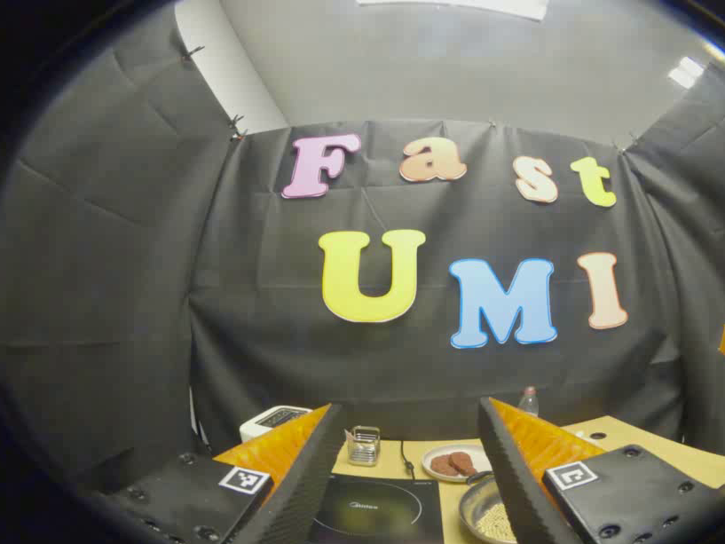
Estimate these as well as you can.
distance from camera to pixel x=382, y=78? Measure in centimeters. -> Roughly 183.8 cm.
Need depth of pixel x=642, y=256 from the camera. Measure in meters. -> About 0.718 m.
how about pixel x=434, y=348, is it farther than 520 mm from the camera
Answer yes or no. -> yes
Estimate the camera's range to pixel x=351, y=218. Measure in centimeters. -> About 100.6 cm.
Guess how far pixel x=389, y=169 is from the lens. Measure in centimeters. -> Somewhere near 105.4 cm.
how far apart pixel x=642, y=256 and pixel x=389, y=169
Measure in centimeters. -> Somewhere around 113.1 cm.
